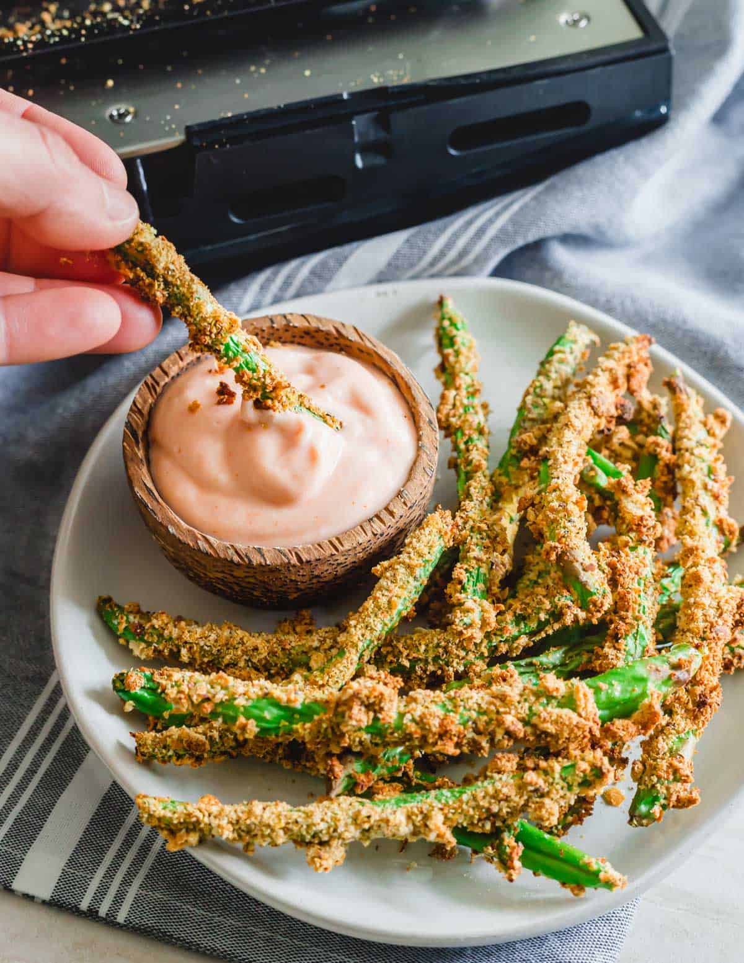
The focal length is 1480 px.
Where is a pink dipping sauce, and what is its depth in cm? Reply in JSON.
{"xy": [282, 451], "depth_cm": 38.7}
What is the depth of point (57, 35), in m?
0.47
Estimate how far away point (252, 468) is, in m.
0.39
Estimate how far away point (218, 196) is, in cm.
47.5
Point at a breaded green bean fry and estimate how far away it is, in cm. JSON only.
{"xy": [386, 816], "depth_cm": 35.3}
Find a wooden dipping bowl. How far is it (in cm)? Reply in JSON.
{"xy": [302, 560], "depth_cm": 37.8}
